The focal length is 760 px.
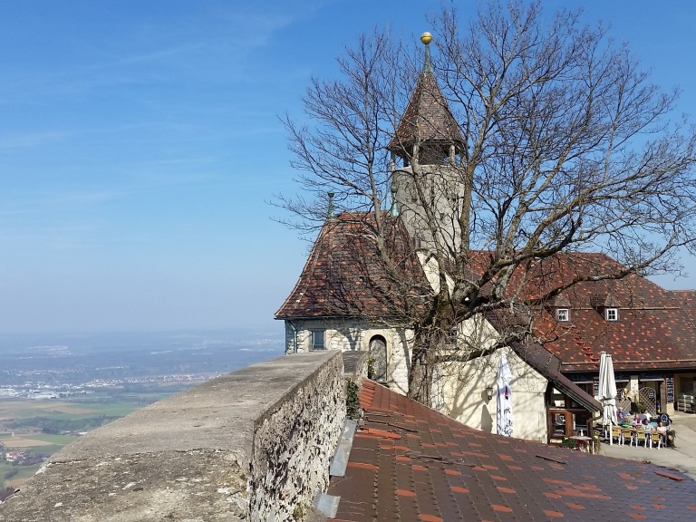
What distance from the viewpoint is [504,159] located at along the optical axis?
20802mm

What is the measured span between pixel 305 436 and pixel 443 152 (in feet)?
69.8

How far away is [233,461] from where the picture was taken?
2.74 m

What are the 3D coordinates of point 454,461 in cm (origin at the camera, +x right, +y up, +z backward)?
(107, -202, -770)

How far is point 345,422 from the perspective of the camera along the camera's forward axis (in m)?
7.72

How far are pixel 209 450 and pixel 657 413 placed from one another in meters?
35.1

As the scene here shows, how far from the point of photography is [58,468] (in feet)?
9.03

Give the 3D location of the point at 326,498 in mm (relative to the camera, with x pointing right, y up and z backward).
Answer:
(-142, -1588, -5101)

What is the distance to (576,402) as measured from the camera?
1056 inches

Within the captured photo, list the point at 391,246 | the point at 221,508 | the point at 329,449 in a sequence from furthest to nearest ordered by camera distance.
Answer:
1. the point at 391,246
2. the point at 329,449
3. the point at 221,508

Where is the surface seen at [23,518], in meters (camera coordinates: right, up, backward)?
(-1.00, -0.79, -2.33)

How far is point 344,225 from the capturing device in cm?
2672

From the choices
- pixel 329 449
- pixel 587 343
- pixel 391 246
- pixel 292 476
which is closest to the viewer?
pixel 292 476

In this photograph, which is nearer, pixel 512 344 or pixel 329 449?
pixel 329 449

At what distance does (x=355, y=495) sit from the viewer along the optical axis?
552 cm

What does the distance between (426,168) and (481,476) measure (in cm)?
1848

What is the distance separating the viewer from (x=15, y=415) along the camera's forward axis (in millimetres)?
65827

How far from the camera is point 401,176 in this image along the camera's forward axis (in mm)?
26892

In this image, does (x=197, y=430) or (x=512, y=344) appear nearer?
(x=197, y=430)

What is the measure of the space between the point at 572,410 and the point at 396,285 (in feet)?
30.6

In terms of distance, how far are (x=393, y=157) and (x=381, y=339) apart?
20.6 ft

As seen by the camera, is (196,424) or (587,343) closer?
(196,424)

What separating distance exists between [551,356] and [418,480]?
76.9 feet
